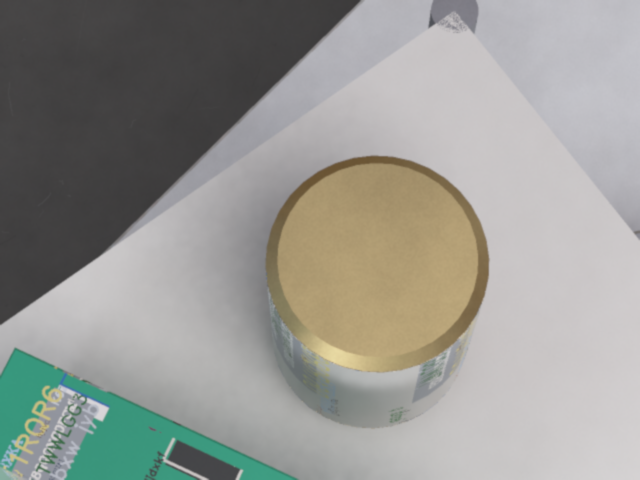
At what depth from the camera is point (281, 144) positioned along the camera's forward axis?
803 mm

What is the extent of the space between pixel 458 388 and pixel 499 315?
0.107ft

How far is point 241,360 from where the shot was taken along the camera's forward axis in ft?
2.557

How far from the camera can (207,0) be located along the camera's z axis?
2039 millimetres

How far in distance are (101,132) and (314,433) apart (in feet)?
4.134

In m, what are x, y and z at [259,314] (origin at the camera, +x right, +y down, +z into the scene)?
(-0.023, 0.028, 0.784)

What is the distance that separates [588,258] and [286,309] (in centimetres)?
16.4

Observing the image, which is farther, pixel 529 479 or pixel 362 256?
pixel 529 479

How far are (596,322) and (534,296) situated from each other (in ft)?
0.083

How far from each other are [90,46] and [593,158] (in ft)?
2.986

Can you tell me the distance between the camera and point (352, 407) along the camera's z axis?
733mm

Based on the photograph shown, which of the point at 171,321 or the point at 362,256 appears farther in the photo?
the point at 171,321

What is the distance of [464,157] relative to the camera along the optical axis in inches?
31.54

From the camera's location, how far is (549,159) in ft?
2.628

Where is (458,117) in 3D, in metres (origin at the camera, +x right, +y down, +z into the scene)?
(0.054, -0.048, 0.805)

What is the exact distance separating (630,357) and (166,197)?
0.480 m

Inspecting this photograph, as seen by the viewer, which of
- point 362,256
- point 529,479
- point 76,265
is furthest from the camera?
point 76,265

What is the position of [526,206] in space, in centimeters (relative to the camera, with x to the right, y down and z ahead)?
(8.0, -1.3, 79.6)

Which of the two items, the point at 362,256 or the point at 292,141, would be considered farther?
the point at 292,141

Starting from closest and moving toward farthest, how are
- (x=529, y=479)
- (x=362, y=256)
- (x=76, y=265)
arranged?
(x=362, y=256) → (x=529, y=479) → (x=76, y=265)

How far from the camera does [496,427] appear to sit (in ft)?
2.535

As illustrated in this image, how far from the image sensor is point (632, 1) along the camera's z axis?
48.84 inches

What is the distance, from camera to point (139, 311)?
30.89 inches
